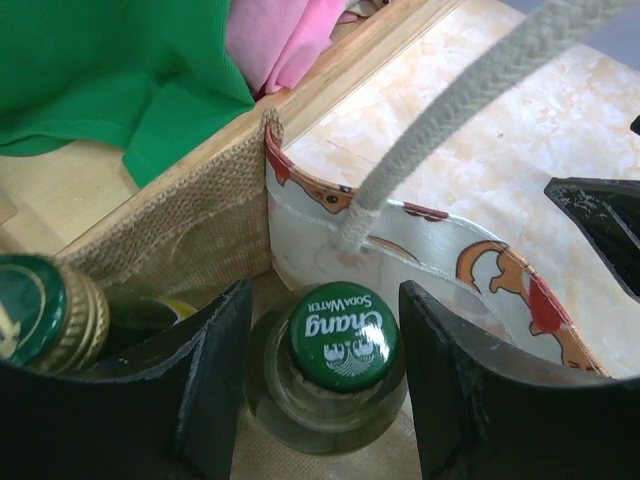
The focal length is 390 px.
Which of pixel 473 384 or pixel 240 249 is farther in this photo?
pixel 240 249

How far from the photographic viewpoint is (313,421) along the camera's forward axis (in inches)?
4.44

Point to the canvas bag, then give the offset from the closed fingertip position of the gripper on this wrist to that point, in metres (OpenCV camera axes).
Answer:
(190, 230), offset (-0.051, -0.023, -0.003)

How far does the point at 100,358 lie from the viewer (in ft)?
0.299

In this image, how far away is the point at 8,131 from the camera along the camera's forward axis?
282 mm

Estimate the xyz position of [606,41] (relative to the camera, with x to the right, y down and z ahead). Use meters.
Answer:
(0.294, -0.208, 0.404)

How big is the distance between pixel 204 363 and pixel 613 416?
75mm

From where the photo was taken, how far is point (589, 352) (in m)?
0.114

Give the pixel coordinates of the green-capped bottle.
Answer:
(343, 335)

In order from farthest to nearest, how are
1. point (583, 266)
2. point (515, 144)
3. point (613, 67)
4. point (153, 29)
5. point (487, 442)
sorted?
point (613, 67)
point (515, 144)
point (583, 266)
point (153, 29)
point (487, 442)

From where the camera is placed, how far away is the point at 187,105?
0.276m

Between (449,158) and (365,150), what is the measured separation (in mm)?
71

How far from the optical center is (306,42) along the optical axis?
0.782ft

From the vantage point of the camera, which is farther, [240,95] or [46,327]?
[240,95]

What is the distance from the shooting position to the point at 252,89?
0.874ft

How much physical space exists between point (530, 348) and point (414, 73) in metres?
0.301

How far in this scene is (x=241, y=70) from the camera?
0.824 ft

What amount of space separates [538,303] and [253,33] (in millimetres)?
207

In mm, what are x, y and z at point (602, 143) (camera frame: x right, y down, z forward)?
(247, -86, 344)
